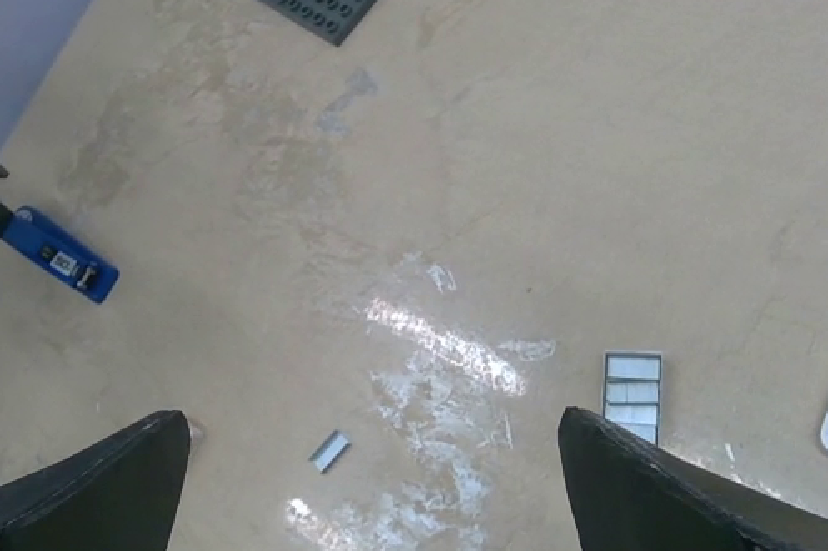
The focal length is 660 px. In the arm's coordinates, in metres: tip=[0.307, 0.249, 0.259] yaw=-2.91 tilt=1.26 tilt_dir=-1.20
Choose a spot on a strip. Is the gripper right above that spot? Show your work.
Strip: at (332, 451)
Where the gripper would land: (546, 516)
Offset right in the image: about -0.129 m
Offset up in the image: about 0.045 m
Image right, in the arm's axes = (cos(yaw), sin(yaw)) = (cos(-2.91), sin(-2.91)) = (-0.973, -0.230)
Image up, in the arm's axes = (-sin(yaw), cos(yaw)) = (0.230, -0.973)
Move = offset right * image right + offset up * image up = -0.129 * (-0.973, -0.230) + 0.045 * (0.230, -0.973) = (0.136, -0.014) m
Goal = tip + move = (0.307, 0.249) + (0.136, -0.014) = (0.443, 0.235) m
Distance to move = sqrt(0.136^2 + (-0.014)^2) = 0.137 m
Lined up (within 0.02 m)? 0.137 >= 0.02, so no
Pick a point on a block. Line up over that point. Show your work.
Block: at (632, 395)
Where the gripper would land: (546, 516)
Offset right in the image: about 0.052 m
Offset up in the image: about 0.061 m
Image right, in the arm's axes = (cos(yaw), sin(yaw)) = (cos(-2.91), sin(-2.91)) = (-0.973, -0.230)
Image up, in the arm's axes = (-sin(yaw), cos(yaw)) = (0.230, -0.973)
Move = offset right * image right + offset up * image up = 0.052 * (-0.973, -0.230) + 0.061 * (0.230, -0.973) = (-0.037, -0.071) m
Goal = tip + move = (0.307, 0.249) + (-0.037, -0.071) = (0.270, 0.178) m
Distance to move = sqrt((-0.037)^2 + (-0.071)^2) = 0.080 m
Already lined up (within 0.02 m)? 0.080 >= 0.02, so no
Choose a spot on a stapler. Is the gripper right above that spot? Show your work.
Stapler: at (55, 252)
Where the gripper would land: (546, 516)
Offset right in the image: about -0.349 m
Offset up in the image: about 0.210 m
Image right, in the arm's axes = (cos(yaw), sin(yaw)) = (cos(-2.91), sin(-2.91)) = (-0.973, -0.230)
Image up, in the arm's axes = (-sin(yaw), cos(yaw)) = (0.230, -0.973)
Move = offset right * image right + offset up * image up = -0.349 * (-0.973, -0.230) + 0.210 * (0.230, -0.973) = (0.388, -0.124) m
Goal = tip + move = (0.307, 0.249) + (0.388, -0.124) = (0.695, 0.125) m
Distance to move = sqrt(0.388^2 + (-0.124)^2) = 0.407 m
Lined up (within 0.02 m)? 0.407 >= 0.02, so no
